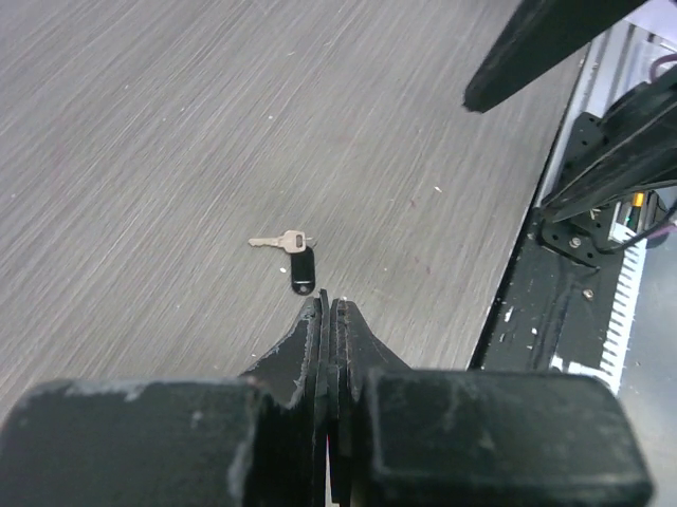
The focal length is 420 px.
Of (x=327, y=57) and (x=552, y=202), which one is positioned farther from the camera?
(x=327, y=57)

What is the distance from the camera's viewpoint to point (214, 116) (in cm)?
43.3

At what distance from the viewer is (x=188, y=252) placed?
376 millimetres

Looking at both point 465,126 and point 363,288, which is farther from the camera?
point 465,126

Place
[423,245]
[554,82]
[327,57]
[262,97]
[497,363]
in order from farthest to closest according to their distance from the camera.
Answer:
[554,82]
[327,57]
[262,97]
[423,245]
[497,363]

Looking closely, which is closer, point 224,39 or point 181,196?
point 181,196

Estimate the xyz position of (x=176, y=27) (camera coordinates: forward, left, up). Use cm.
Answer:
(47.0, 18.7, 26.1)

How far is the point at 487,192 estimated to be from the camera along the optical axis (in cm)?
44.6

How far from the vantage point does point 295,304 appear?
372 mm

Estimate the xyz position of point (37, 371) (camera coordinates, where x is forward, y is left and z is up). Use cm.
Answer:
(32.4, 23.8, -9.1)

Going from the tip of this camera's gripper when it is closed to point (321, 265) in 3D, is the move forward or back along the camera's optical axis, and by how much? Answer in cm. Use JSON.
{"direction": "forward", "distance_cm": 24.0}

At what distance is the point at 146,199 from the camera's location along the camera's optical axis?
0.389 meters

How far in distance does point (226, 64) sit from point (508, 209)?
0.347 meters

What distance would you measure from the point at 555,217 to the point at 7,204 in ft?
1.710

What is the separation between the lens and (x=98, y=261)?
36.2 cm

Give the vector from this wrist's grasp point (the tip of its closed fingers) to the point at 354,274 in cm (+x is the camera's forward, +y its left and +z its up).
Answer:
(24.2, -1.8, 0.1)

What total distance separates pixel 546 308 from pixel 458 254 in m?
0.100

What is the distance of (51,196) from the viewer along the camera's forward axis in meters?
0.377

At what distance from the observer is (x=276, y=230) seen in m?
0.396

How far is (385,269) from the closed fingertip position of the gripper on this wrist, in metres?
0.252

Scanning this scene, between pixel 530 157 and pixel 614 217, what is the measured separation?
0.366ft

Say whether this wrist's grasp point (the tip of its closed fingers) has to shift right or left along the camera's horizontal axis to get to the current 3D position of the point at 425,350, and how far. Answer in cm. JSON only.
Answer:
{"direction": "right", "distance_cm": 8.1}

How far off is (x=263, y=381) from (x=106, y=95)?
48.8 centimetres

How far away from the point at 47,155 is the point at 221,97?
177mm

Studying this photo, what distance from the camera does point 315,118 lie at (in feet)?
1.475

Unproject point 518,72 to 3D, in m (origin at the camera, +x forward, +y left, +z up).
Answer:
(0.153, -0.067, 0.068)

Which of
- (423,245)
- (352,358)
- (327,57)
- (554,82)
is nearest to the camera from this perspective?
(352,358)
